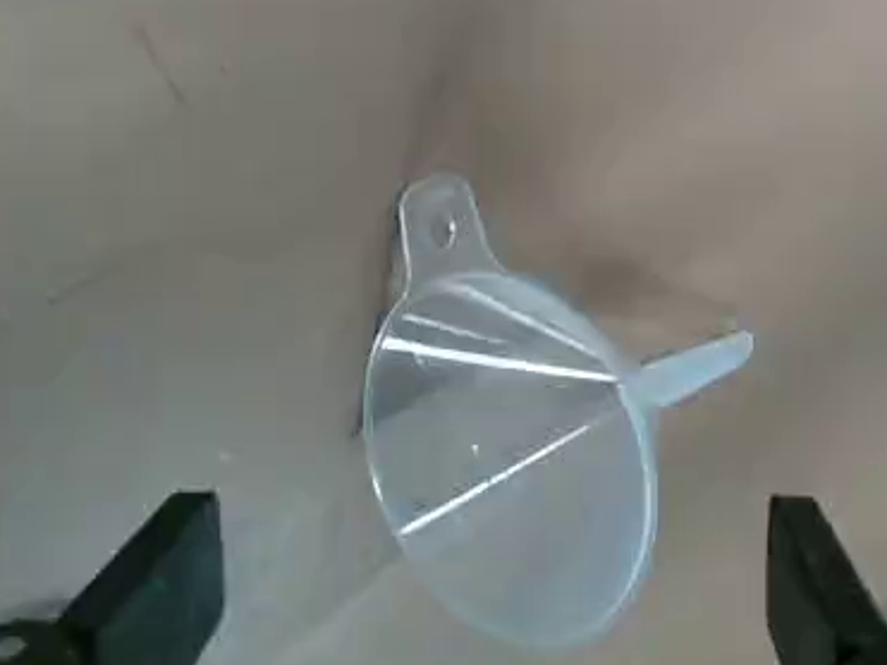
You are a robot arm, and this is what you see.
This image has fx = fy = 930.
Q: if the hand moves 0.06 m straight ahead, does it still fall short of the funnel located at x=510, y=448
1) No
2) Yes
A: 2) Yes
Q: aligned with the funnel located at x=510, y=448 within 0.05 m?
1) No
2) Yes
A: 2) Yes
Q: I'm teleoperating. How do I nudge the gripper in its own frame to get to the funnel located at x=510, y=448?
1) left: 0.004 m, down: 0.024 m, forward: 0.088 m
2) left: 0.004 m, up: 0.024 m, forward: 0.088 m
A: 1) left: 0.004 m, down: 0.024 m, forward: 0.088 m
